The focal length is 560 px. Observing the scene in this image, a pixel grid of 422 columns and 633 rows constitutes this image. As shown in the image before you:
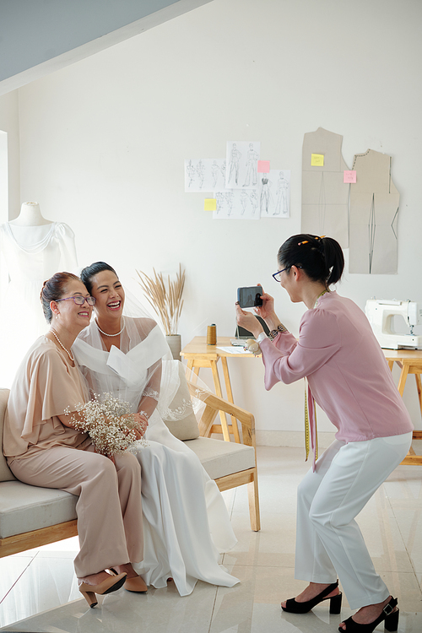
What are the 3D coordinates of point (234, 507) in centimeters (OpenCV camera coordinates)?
(14, 113, 329)

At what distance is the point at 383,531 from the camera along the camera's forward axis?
2.96 meters

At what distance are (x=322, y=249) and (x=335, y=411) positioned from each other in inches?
23.3

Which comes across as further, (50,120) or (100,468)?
(50,120)

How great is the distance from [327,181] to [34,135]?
2.43m

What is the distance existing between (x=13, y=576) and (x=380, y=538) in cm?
179

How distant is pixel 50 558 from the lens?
8.70 feet

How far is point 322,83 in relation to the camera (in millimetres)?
4375

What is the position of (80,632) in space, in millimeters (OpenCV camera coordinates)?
(-480, 1162, 2053)

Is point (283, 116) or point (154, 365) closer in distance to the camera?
point (154, 365)

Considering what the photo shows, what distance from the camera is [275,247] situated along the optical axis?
4.50m

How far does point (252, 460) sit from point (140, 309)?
96cm

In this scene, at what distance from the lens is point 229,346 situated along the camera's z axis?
4.14 metres

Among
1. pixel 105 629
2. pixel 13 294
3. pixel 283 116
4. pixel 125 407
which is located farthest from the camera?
pixel 283 116

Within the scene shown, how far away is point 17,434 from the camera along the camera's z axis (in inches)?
90.4

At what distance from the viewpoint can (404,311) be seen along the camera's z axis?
12.7 ft

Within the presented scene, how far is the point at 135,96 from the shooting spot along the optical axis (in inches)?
178

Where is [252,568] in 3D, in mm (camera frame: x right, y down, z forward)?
(190, 1147, 2541)

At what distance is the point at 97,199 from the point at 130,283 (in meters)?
0.74

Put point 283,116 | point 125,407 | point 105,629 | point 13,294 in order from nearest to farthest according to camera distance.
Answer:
point 105,629, point 125,407, point 13,294, point 283,116

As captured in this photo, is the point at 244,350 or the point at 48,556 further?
the point at 244,350

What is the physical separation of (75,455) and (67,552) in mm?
801

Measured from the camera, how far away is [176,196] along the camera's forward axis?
179 inches
